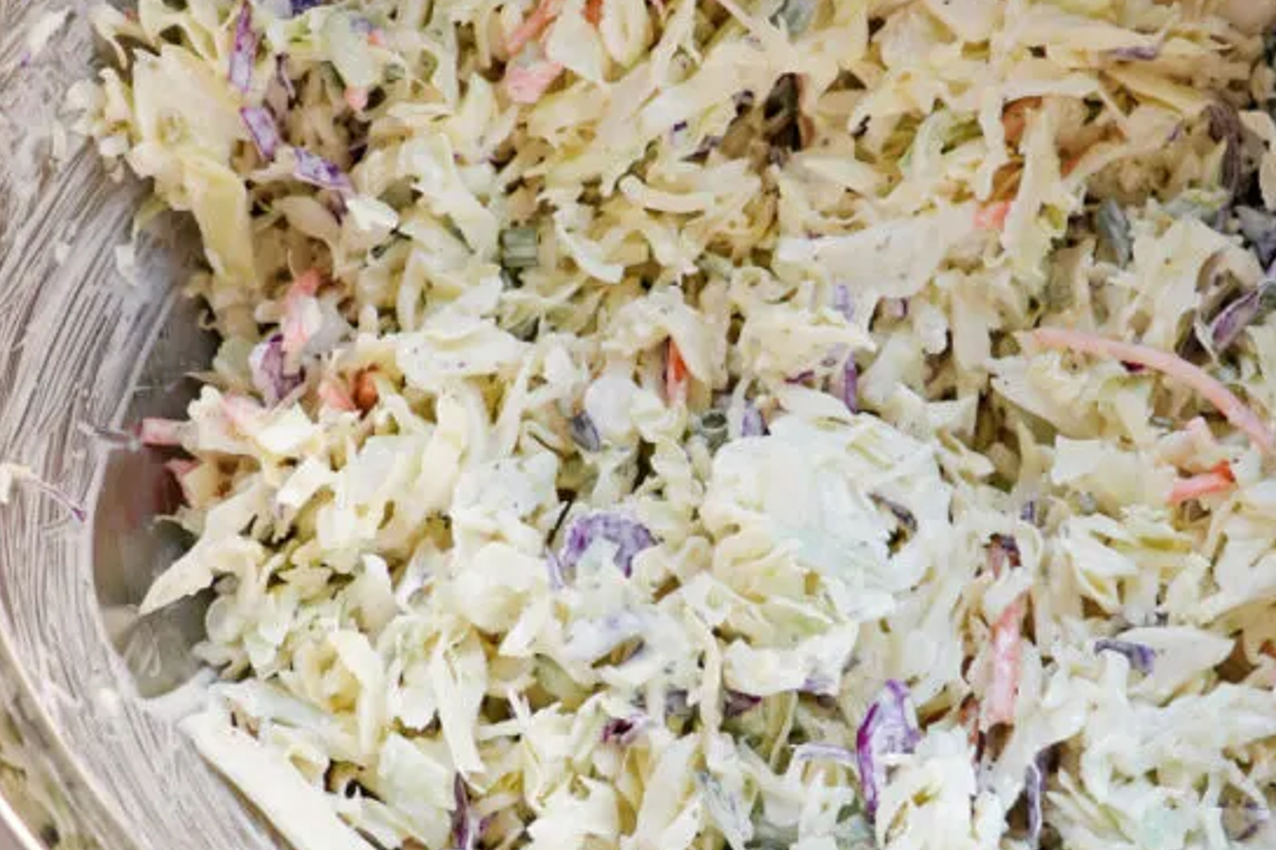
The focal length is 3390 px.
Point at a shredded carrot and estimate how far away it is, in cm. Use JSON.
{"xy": [1157, 368], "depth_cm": 50.3}
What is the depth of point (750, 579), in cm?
49.1
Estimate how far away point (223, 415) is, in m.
0.497
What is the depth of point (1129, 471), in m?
0.498
